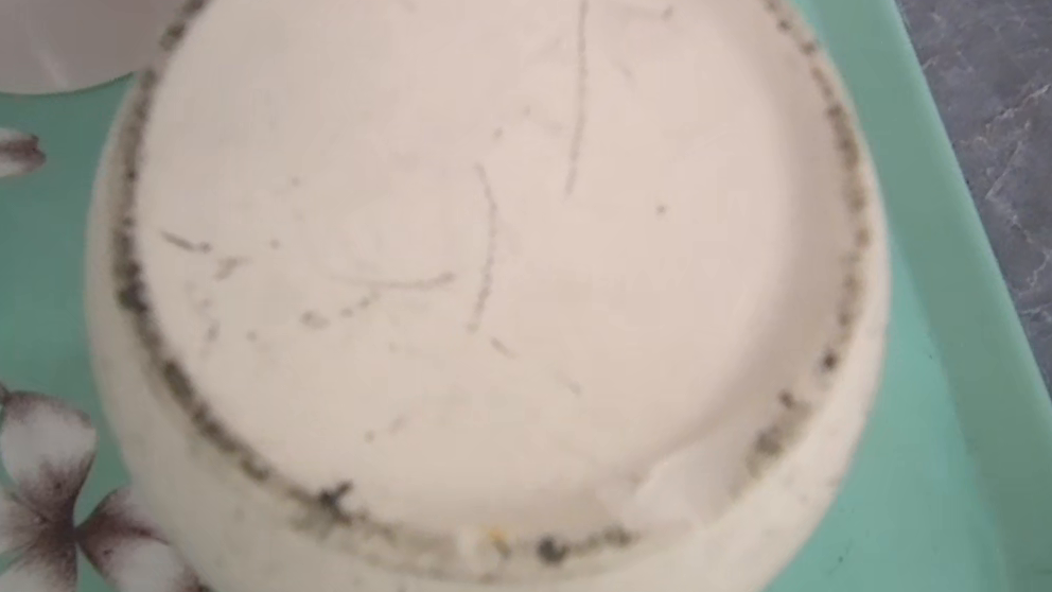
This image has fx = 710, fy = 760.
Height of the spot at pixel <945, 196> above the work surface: 0.016 metres
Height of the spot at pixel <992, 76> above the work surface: 0.000 metres
